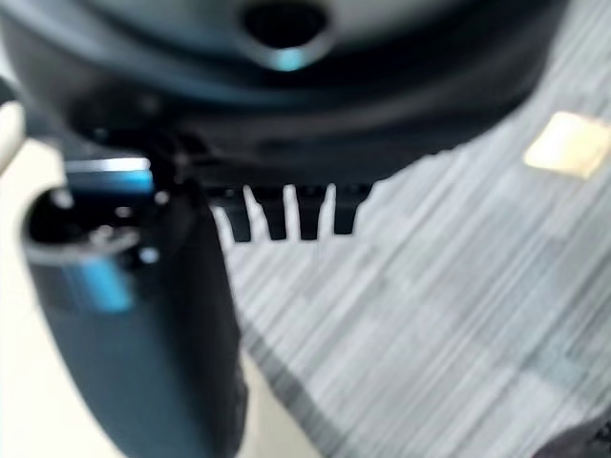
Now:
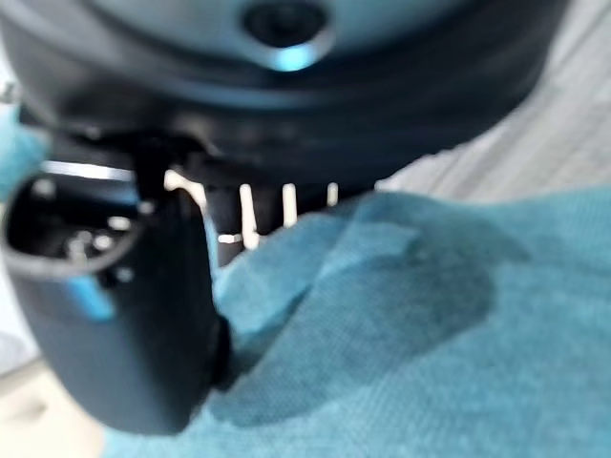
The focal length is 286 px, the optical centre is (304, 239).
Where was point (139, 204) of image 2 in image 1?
moved
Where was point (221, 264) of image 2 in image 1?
out of view
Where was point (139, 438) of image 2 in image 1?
out of view
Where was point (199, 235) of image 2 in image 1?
moved
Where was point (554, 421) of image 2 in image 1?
out of view
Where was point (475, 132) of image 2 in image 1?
on the gripper
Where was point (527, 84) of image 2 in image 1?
on the gripper
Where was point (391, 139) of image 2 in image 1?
on the gripper
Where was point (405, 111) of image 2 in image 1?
on the gripper
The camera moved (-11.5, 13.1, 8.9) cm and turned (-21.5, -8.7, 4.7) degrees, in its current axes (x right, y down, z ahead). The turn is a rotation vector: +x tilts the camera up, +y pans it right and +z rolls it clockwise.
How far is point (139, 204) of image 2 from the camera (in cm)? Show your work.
Match in image 1: it moved, so can't triangulate
Depth ≈ 6.0 cm
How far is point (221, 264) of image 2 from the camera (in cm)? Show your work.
Match in image 1: out of view, so can't triangulate
Depth ≈ 13.5 cm
